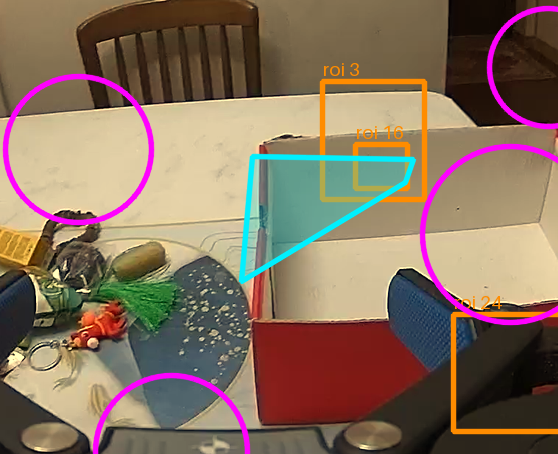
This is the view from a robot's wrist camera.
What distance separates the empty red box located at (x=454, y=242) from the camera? Approximately 50.6 cm.
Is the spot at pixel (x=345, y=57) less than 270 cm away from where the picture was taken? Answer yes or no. Yes.
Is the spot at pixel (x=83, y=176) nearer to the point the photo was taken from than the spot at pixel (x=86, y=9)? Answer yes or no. Yes.
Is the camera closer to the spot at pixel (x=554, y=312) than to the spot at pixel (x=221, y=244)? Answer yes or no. Yes.
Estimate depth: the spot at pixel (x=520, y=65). Approximately 273.3 cm.
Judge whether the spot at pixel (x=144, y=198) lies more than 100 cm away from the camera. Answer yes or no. No.
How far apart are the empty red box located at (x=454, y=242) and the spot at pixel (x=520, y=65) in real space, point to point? Approximately 265.8 cm.
